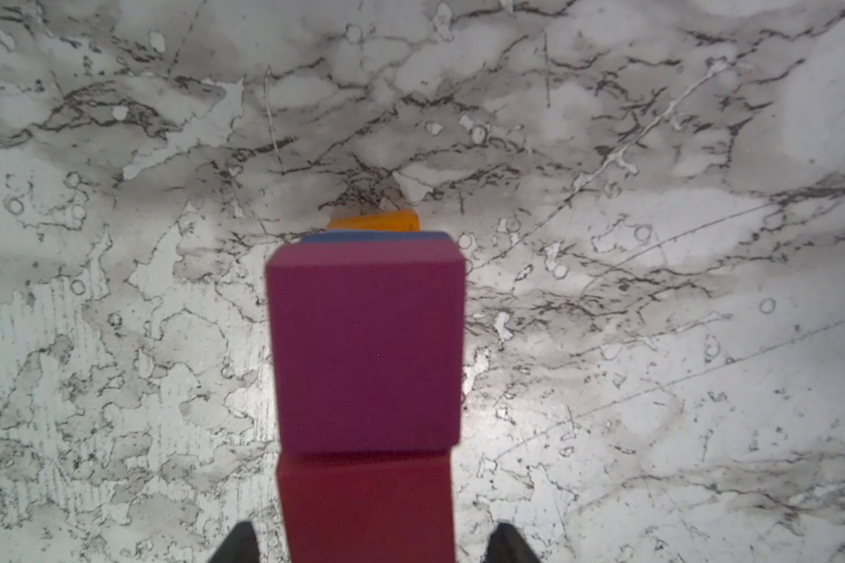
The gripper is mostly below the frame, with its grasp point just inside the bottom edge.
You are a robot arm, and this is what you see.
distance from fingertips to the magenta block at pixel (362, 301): 2.1 in
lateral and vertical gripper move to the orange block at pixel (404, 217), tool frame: right 0.5 in; up 1.5 in
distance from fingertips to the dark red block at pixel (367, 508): 0.8 in
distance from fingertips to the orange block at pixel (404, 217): 3.5 in
